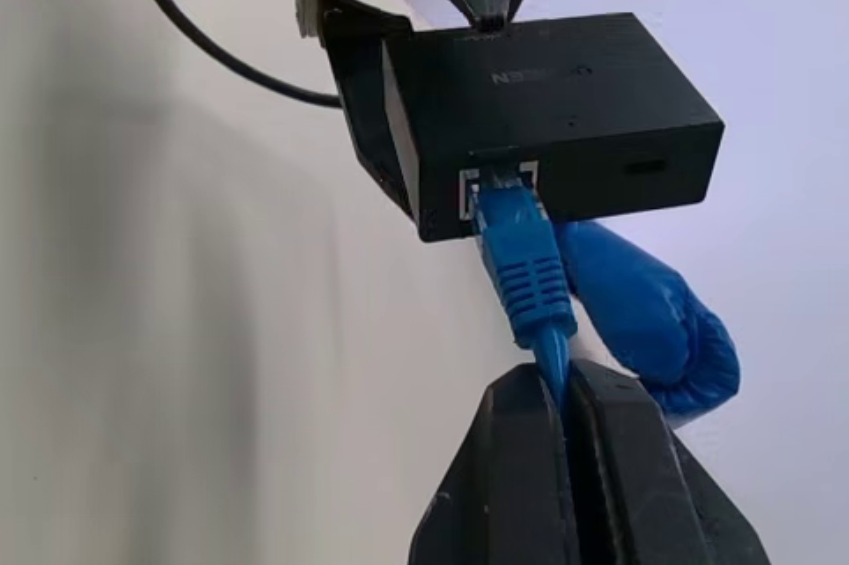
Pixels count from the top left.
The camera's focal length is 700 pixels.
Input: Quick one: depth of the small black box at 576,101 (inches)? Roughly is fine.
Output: I'd estimate 6 inches.
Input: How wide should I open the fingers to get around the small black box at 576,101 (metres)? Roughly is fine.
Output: I'd estimate 0.06 metres.
